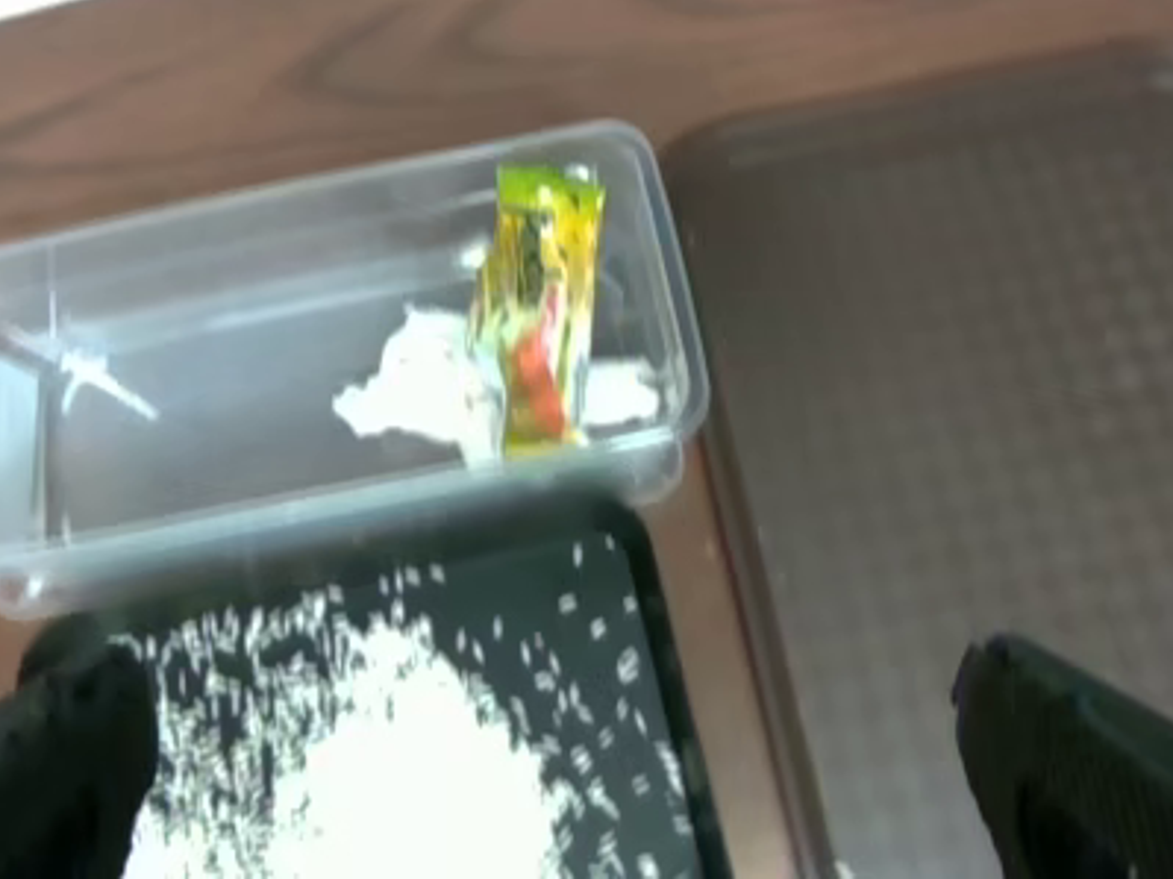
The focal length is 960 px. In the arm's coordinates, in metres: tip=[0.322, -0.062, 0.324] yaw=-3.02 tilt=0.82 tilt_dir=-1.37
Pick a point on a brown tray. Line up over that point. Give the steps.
Brown tray: at (1065, 439)
Going straight down, the gripper lands at: (606, 708)
Error right in the image: about 0.206 m
Error up in the image: about 0.113 m
Image right, in the arm's axes = (cos(yaw), sin(yaw)) = (cos(-3.02), sin(-3.02)) = (-0.993, -0.121)
Image up, in the arm's axes = (-sin(yaw), cos(yaw)) = (0.121, -0.993)
Move = error right * image right + error up * image up = 0.206 * (-0.993, -0.121) + 0.113 * (0.121, -0.993) = (-0.191, -0.137) m
Target = tip + move = (0.322, -0.062) + (-0.191, -0.137) = (0.131, -0.199) m
Distance to move = sqrt((-0.191)^2 + (-0.137)^2) = 0.235 m
Lined up to begin with (within 0.02 m)? 0.235 >= 0.02, so no
